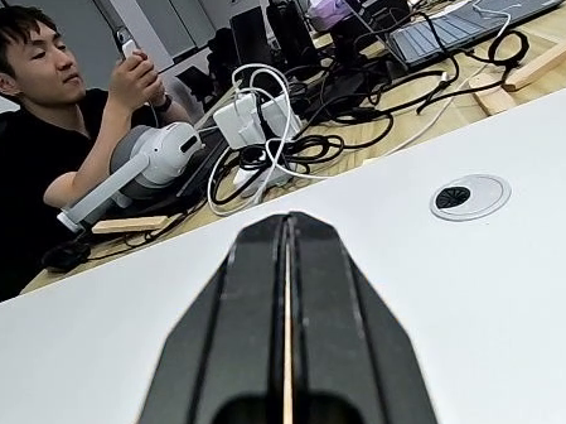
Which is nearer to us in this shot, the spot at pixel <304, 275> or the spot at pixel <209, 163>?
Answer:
the spot at pixel <304, 275>
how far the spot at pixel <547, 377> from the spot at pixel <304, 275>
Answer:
about 16.8 cm
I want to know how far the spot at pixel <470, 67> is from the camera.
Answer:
about 55.0 cm
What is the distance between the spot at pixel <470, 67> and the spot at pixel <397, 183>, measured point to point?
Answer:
about 30.6 cm
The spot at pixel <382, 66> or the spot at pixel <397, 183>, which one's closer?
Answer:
the spot at pixel <397, 183>
